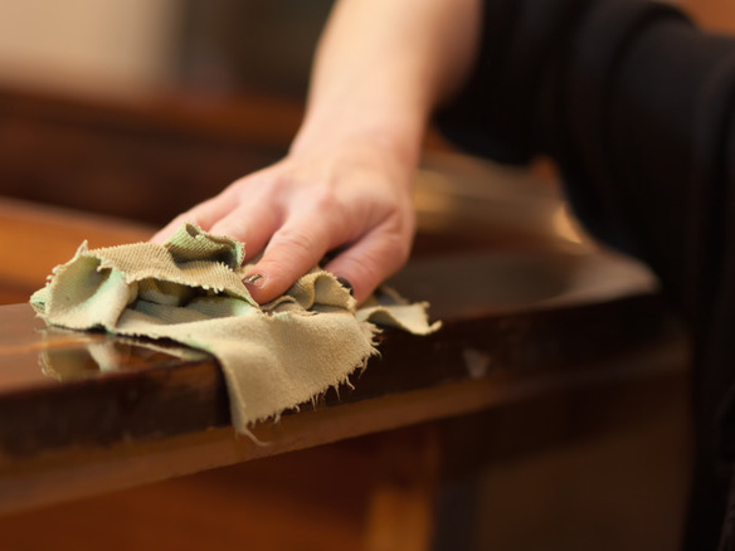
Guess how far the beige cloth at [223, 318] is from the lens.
69.8 centimetres.
